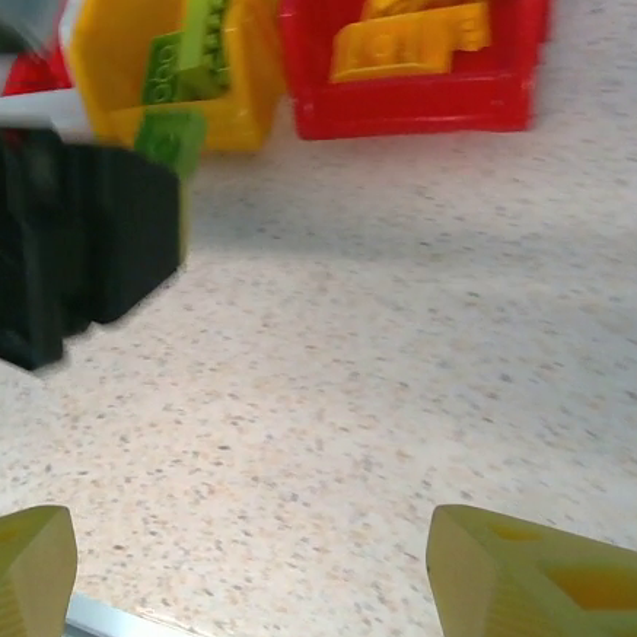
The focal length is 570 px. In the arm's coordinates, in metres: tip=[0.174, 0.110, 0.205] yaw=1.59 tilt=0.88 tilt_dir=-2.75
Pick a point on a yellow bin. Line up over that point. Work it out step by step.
Yellow bin: at (133, 5)
Where the gripper would land: (422, 526)
Gap right in the image ~ -0.146 m
Gap up in the image ~ 0.333 m
Image right, in the arm's axes = (cos(yaw), sin(yaw)) = (cos(1.59), sin(1.59)) = (-0.019, 1.000)
Image up, in the arm's axes = (-sin(yaw), cos(yaw)) = (-1.000, -0.019)
Move = gap right * image right + gap up * image up = -0.146 * (-0.019, 1.000) + 0.333 * (-1.000, -0.019) = (-0.330, -0.152) m
Goal = tip + move = (0.174, 0.110) + (-0.330, -0.152) = (-0.156, -0.042) m
Distance to move = sqrt((-0.330)**2 + (-0.152)**2) = 0.363 m
Lined up to begin with (within 0.02 m)? 0.363 >= 0.02, so no
